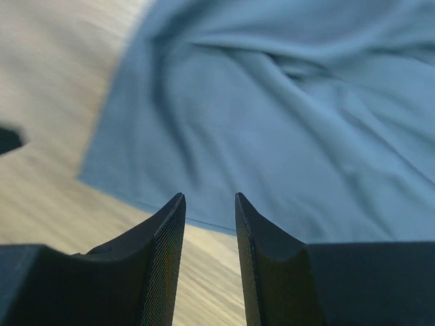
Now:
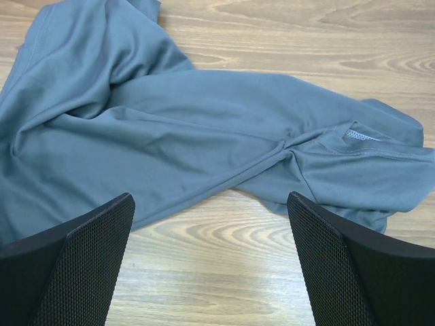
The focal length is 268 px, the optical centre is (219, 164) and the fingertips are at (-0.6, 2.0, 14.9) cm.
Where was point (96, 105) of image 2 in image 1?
[311, 65]
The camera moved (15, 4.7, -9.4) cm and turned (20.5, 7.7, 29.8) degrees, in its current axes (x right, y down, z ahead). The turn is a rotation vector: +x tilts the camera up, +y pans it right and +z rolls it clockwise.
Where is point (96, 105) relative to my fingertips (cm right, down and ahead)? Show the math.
Same point in image 1: (311, 65)
Lens distortion: small
With the camera's turn undone = (311, 65) rotated by (-20.5, -7.7, -29.8) degrees = (236, 142)
Shift in x = 236 - 96 = 140 px
Pixels from centre = 236 - 219 = 17 px
Depth = (focal length * move right - pixels from centre * move ahead) / shift = (268 * 15 - 17 * (-9.4)) / 140 = (4020 - (-159.8)) / 140 = 4179.8 / 140 = 29.9 cm
Right of the camera ~ -13.9 cm
Down from the camera ~ -6.6 cm
Offset = (right, down, depth) - fingertips = (-13.9, -6.6, 29.9) - (-0.6, 2.0, 14.9) = (-13.3, -8.6, 15.0) cm
Between the fingers? no
